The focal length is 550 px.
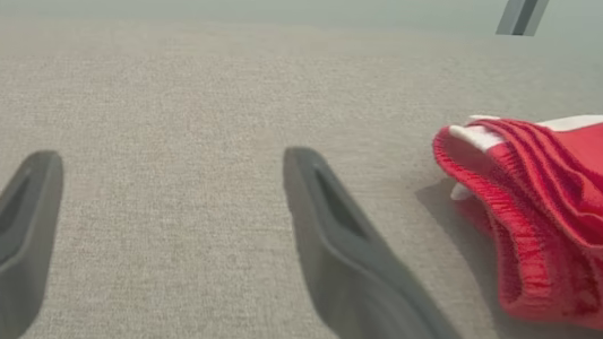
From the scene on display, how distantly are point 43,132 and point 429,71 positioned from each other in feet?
0.931

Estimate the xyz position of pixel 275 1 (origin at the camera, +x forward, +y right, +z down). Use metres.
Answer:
(0.789, -0.037, -0.239)

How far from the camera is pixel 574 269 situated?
0.230 metres

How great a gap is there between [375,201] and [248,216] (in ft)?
0.219

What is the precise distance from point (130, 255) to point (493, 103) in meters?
0.276

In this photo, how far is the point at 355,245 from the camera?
0.083 metres

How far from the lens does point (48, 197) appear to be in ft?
0.282

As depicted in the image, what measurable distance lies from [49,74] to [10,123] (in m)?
0.068

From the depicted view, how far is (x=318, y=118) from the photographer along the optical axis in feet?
1.159

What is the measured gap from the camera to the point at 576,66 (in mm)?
499

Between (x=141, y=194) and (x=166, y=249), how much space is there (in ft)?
0.121

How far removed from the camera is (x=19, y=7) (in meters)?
0.709

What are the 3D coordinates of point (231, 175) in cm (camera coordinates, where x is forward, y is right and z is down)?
(29.1, -3.7, 0.3)

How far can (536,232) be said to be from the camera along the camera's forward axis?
0.783ft

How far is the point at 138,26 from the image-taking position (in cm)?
45.3

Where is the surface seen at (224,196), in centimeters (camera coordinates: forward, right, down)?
(27.9, -3.9, 1.3)

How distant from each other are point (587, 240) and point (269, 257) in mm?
120

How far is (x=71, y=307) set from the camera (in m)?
0.213
